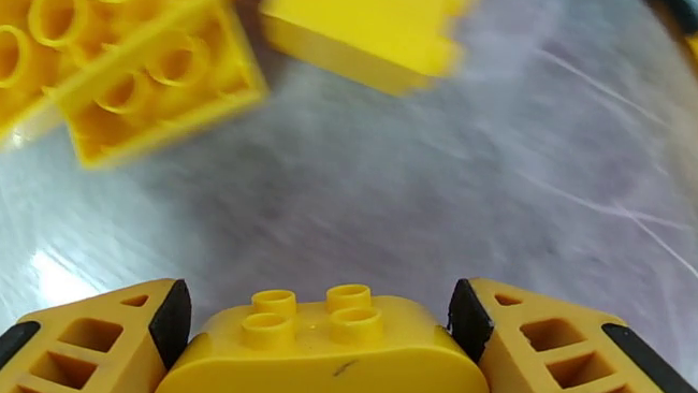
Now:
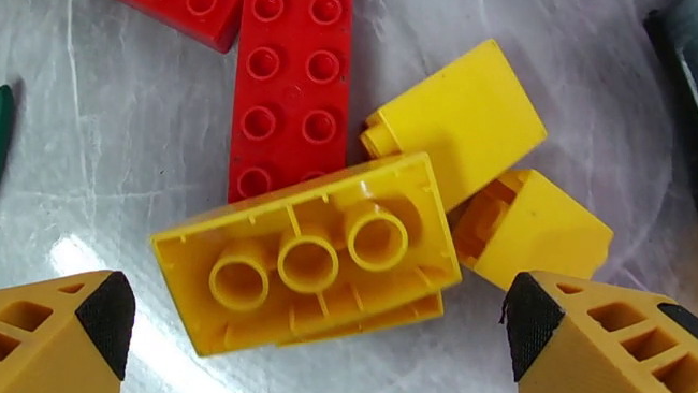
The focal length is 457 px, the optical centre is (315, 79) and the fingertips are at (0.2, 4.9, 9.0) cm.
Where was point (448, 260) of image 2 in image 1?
out of view
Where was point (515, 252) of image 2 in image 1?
out of view
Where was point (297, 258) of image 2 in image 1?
[53, 13]
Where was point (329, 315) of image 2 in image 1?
[86, 67]
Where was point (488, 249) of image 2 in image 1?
out of view
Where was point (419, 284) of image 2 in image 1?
[173, 8]
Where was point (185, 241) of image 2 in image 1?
out of view
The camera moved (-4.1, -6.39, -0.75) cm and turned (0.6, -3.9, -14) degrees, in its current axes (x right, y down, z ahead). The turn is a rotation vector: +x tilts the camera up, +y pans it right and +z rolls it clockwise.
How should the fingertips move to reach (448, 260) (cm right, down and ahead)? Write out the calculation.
In image 1: out of view, so can't triangulate
Depth by eye ≈ 9.4 cm
Right of the camera ≈ 3.0 cm
Down from the camera ≈ 4.1 cm
From the fingertips = (right, down, depth) - fingertips = (3.0, 4.1, 9.4) - (0.2, 4.9, 9.0) = (2.8, -0.8, 0.4) cm
Between the fingers? maybe
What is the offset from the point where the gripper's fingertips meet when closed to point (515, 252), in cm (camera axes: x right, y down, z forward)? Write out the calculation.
In image 1: out of view, so can't triangulate
Depth by eye ≈ 10.6 cm
Right of the camera ≈ 5.4 cm
Down from the camera ≈ 4.6 cm
From the fingertips = (right, down, depth) - fingertips = (5.4, 4.6, 10.6) - (0.2, 4.9, 9.0) = (5.2, -0.3, 1.6) cm
Between the fingers? no
